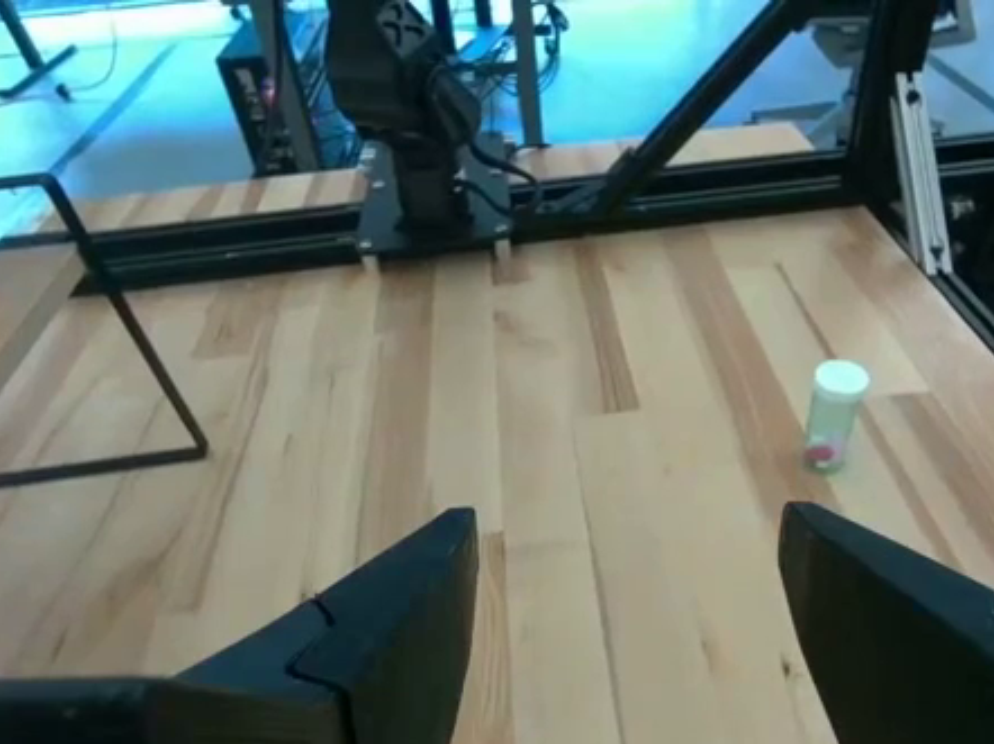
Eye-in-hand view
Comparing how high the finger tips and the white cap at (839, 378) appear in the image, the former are lower.
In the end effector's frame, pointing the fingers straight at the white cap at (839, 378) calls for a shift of 13.1 cm right and 5.5 cm down.
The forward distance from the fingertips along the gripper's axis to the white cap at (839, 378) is 25.7 cm.
